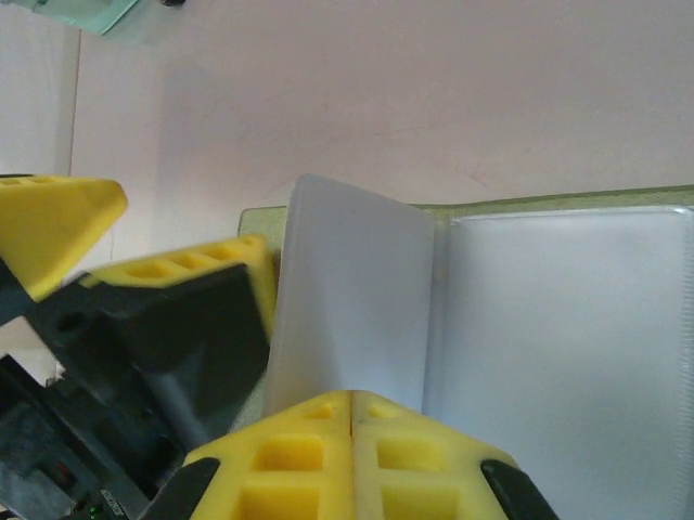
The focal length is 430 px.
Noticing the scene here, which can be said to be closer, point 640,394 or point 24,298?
point 640,394

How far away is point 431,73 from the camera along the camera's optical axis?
0.15 m

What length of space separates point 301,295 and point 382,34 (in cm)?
11.6

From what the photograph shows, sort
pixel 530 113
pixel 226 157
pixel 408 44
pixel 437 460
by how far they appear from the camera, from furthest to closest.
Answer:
pixel 226 157, pixel 408 44, pixel 530 113, pixel 437 460

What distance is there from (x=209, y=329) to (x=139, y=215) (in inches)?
11.19

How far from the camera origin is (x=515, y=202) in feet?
0.41

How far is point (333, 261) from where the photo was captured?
11.3cm

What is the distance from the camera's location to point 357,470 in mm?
61

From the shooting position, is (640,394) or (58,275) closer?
(640,394)

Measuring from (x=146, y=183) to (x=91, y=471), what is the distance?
0.28 m

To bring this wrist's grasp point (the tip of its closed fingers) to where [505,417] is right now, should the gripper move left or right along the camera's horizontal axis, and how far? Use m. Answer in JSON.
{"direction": "right", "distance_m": 0.044}

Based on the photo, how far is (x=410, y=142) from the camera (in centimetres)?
15.2

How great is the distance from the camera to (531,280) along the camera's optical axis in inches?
4.62

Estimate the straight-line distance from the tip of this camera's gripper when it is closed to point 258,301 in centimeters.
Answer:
4.5

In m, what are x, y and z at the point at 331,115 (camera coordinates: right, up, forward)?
(-0.006, 0.063, 0.184)

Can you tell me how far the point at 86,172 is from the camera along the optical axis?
48.6cm

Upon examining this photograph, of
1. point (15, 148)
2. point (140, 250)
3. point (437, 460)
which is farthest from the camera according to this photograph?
point (15, 148)

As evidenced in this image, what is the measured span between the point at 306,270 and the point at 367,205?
1.05 inches

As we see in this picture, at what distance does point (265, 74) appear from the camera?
0.22 metres

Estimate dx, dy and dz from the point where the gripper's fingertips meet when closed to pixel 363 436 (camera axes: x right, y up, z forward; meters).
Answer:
(0.002, 0.004, -0.023)

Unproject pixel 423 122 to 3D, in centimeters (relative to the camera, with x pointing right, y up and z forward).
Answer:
(2.7, 4.8, 14.9)

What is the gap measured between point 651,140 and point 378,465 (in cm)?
9.7

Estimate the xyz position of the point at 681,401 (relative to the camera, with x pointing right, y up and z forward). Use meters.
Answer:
(0.075, -0.032, 0.094)

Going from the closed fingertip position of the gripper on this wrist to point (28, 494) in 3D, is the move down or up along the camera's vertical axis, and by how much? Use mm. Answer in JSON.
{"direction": "down", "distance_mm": 25}

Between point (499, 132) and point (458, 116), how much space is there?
17 millimetres

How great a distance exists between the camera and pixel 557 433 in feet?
0.36

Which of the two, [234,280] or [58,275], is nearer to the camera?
[234,280]
